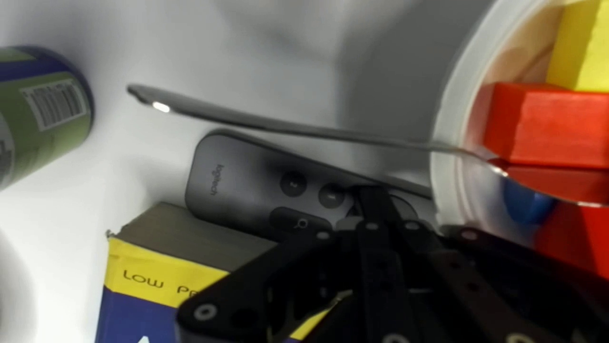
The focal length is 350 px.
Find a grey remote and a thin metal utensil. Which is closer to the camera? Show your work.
Grey remote: pixel (265, 192), depth ≈ 17.5 cm
Thin metal utensil: pixel (578, 186), depth ≈ 11.9 cm
Depths: 11.9 < 17.5
Answer: thin metal utensil
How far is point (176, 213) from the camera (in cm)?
17.4
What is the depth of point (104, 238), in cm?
19.0
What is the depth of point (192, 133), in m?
0.172
